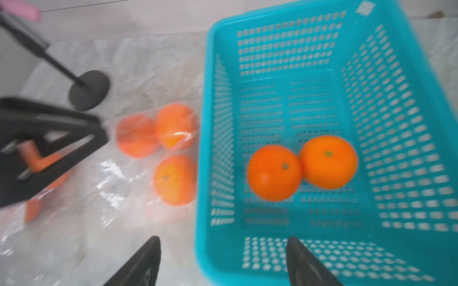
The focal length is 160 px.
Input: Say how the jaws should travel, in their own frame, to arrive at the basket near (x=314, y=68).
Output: 18.1 centimetres right; 7.7 centimetres up; 29.9 centimetres forward.
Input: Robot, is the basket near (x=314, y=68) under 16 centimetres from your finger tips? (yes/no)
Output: No.
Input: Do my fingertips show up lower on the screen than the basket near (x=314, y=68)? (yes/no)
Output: Yes.
